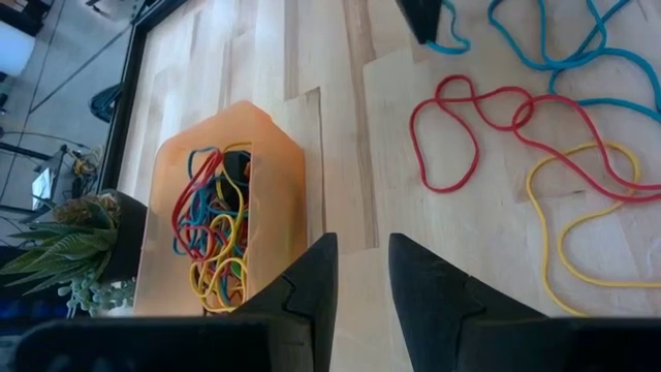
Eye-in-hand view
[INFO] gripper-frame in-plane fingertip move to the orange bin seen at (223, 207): left: 99 millimeters, then down: 50 millimeters
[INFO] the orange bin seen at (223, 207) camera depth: 268 millimeters
